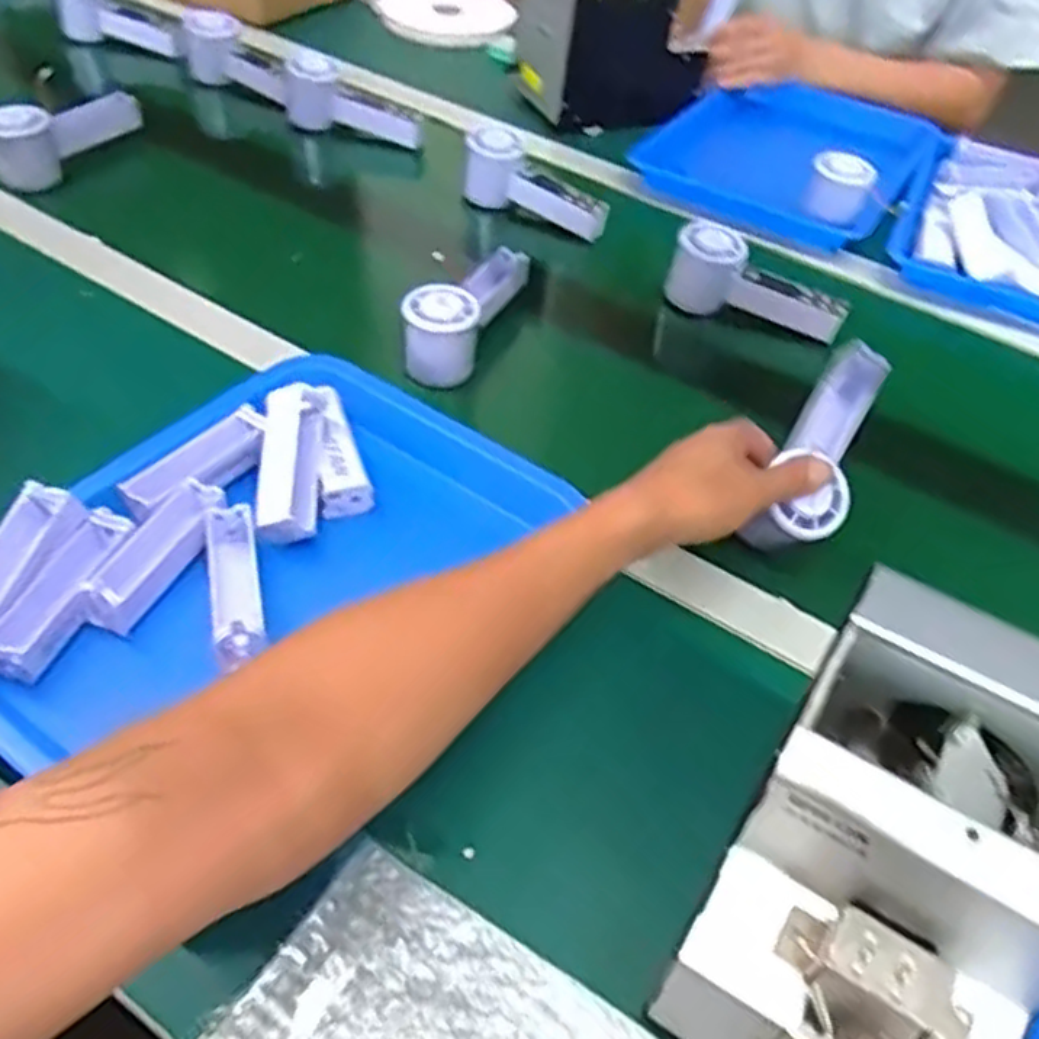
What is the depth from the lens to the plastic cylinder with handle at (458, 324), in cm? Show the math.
Opposite edges: (503, 246), (420, 385)
True span across the line of sight ≈ 12.9 cm
Apparent span = √((503 - 420)² + (385 - 246)²) = 162 px
Focal length ≈ 940 px
Depth = focal length × true span / apparent span = 940 × 12.9 / 162 = 74.9 cm
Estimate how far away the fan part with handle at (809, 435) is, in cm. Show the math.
Opposite edges: (867, 344), (764, 551)
True span across the line of sight ≈ 15.3 cm
Apparent span = √((867 - 764)² + (551 - 344)²) = 231 px
Depth = focal length × true span / apparent span = 940 × 15.3 / 231 = 62.3 cm
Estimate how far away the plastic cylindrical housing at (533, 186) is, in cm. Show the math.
Opposite edges: (465, 163), (609, 209)
True span across the line of sight ≈ 14.6 cm
Apparent span = √((609 - 465)² + (209 - 163)²) = 151 px
Depth = focal length × true span / apparent span = 940 × 14.6 / 151 = 90.9 cm
